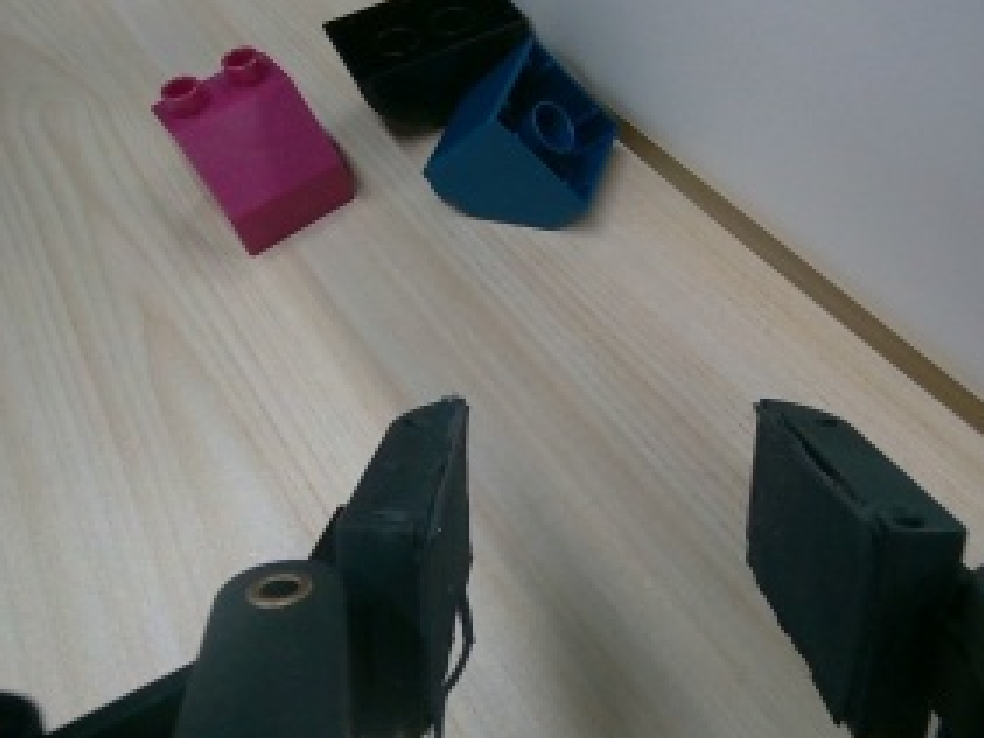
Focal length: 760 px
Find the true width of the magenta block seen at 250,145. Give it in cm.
3.0 cm
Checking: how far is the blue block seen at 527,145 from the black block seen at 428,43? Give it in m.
0.048 m
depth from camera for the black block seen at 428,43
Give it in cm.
20.1 cm
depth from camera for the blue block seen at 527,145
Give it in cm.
18.0 cm
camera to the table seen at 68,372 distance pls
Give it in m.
0.179 m
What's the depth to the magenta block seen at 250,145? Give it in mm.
183 mm
